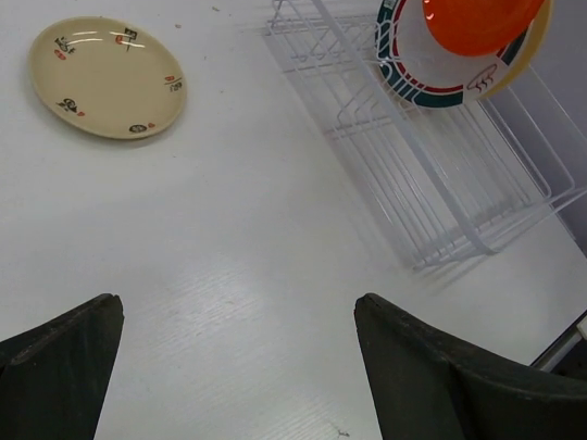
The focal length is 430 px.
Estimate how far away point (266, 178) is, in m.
0.465
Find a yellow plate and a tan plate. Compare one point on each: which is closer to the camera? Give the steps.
Yellow plate: at (540, 24), depth: about 48.9 cm
Tan plate: at (103, 75), depth: about 43.1 cm
Depths: 43.1 < 48.9
Closer to the camera: tan plate
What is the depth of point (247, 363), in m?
0.376
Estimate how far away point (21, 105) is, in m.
0.386
